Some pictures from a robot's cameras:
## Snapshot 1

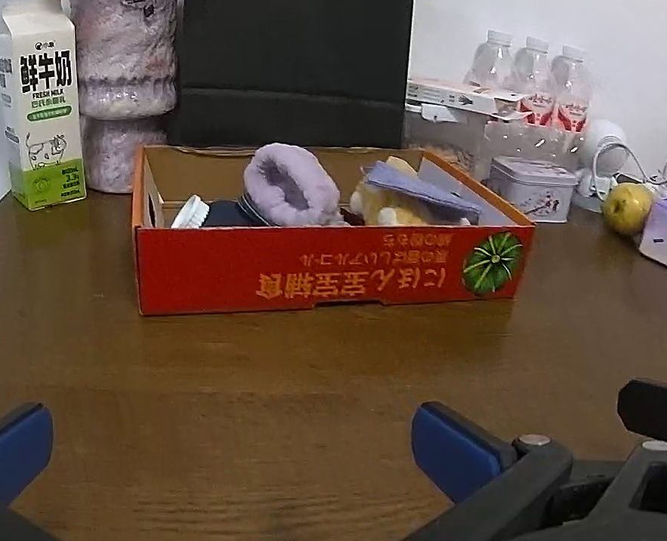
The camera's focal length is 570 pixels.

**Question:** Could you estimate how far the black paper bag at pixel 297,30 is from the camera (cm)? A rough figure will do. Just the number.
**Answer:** 57

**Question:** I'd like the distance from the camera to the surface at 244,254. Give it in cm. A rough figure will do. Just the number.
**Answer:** 39

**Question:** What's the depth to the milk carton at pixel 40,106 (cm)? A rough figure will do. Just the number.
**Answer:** 51

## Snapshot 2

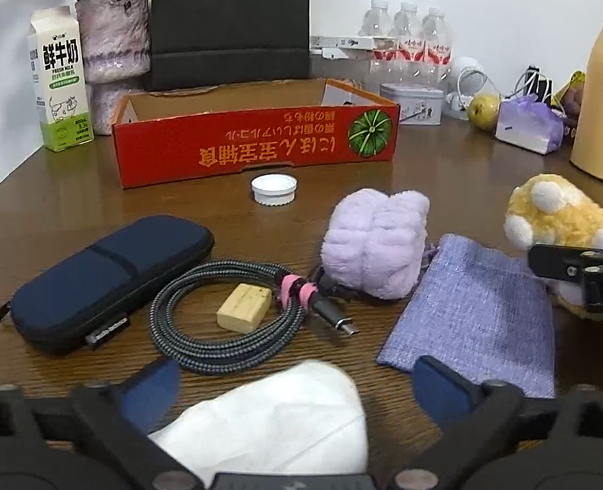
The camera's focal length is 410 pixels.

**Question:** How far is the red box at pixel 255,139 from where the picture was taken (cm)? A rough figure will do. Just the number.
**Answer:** 43

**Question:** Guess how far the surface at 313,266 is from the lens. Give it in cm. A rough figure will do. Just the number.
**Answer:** 29

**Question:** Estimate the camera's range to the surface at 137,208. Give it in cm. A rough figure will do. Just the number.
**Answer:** 37

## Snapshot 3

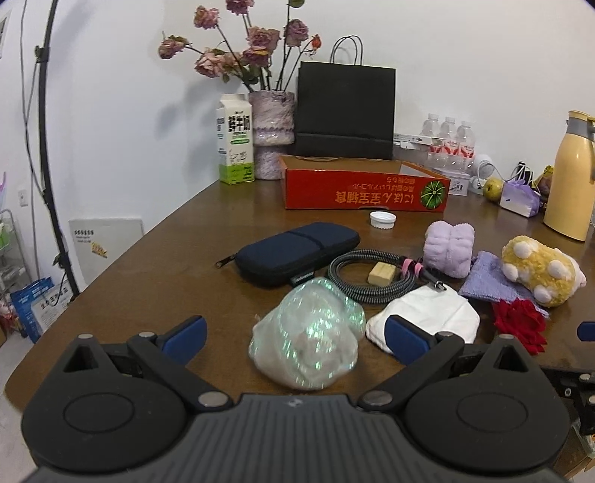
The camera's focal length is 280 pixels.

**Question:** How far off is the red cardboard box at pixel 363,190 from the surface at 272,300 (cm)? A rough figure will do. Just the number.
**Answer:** 31

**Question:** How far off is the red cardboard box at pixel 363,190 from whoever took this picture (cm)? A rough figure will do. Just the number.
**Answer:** 48

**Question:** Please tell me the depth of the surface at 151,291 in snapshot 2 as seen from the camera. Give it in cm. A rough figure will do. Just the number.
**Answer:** 24

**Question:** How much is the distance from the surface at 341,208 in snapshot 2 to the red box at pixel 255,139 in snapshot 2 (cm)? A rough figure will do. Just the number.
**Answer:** 20

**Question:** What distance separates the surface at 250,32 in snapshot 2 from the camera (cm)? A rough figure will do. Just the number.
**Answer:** 59

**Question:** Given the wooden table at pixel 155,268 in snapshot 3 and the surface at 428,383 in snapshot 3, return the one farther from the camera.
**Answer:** wooden table at pixel 155,268 in snapshot 3

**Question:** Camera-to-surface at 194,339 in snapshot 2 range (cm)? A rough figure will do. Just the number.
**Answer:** 21

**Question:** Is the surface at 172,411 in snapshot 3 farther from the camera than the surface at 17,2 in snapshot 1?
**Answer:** No.

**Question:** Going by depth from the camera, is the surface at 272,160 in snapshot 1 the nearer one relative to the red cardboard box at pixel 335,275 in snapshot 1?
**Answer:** No.

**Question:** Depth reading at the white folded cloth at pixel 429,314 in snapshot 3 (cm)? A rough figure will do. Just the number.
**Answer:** 21

